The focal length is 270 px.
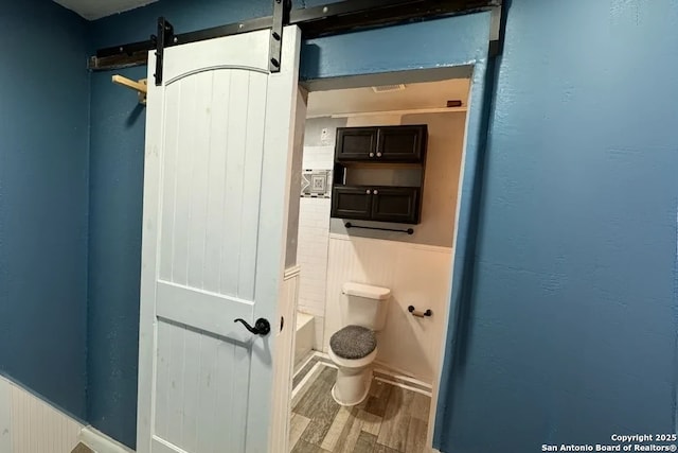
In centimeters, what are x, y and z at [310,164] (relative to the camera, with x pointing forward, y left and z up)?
(259, 27, 60)

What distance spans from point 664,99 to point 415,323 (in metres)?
1.99

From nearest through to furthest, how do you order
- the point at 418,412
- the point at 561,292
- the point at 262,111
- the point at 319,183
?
the point at 561,292 < the point at 262,111 < the point at 418,412 < the point at 319,183

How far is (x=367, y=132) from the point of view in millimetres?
2154

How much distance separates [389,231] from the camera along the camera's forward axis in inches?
92.7

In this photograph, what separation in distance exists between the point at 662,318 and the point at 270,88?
1.33 meters

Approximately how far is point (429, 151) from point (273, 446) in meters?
2.13

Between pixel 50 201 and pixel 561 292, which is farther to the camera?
pixel 50 201

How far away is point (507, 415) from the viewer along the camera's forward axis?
833 mm

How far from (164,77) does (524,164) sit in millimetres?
1411

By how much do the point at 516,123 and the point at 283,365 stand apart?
1.20 meters

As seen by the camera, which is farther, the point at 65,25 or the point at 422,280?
the point at 422,280

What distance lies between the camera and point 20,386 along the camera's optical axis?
1278mm

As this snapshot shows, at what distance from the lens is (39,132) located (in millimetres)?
1270

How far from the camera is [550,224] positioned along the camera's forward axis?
0.78 meters

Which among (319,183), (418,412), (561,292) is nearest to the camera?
(561,292)

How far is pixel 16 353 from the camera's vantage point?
1.27m

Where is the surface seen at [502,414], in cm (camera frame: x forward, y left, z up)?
(84, -52, -59)

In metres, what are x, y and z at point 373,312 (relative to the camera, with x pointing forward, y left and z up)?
(2.27, -0.29, -0.73)

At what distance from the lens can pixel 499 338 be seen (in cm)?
84

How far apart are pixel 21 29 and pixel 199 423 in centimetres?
191

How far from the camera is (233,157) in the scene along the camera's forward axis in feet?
3.33

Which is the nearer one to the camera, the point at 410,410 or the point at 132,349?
the point at 132,349
